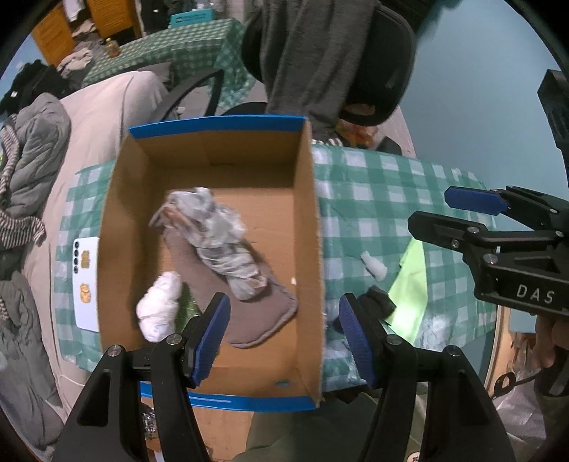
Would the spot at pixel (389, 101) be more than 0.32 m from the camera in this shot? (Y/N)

Y

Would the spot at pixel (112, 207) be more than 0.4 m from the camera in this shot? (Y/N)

N

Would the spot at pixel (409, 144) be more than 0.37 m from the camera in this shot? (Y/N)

Y

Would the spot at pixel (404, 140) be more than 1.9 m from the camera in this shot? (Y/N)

N

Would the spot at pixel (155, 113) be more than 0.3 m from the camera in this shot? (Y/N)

Y

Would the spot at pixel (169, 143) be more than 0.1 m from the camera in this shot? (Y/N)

Y

